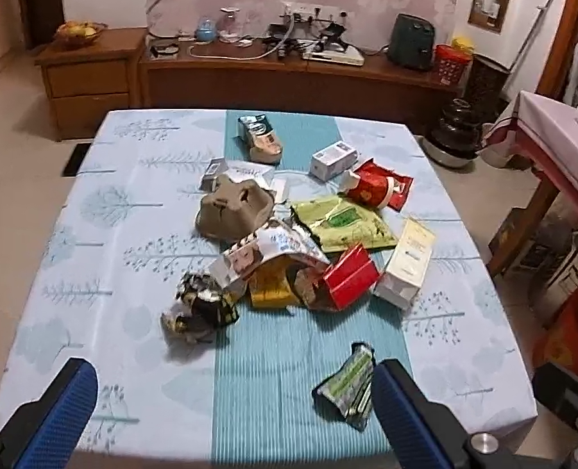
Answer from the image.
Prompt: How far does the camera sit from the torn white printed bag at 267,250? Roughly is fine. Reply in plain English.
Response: The torn white printed bag at 267,250 sits 18 inches from the camera.

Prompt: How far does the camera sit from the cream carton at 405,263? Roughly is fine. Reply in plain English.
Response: The cream carton at 405,263 sits 20 inches from the camera.

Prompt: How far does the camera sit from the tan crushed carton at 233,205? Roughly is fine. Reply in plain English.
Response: The tan crushed carton at 233,205 sits 20 inches from the camera.

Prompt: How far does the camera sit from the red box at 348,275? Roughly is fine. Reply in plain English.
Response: The red box at 348,275 sits 18 inches from the camera.

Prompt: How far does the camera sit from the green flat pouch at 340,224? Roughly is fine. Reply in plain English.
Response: The green flat pouch at 340,224 sits 22 inches from the camera.

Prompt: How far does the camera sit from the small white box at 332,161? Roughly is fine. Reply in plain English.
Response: The small white box at 332,161 sits 26 inches from the camera.

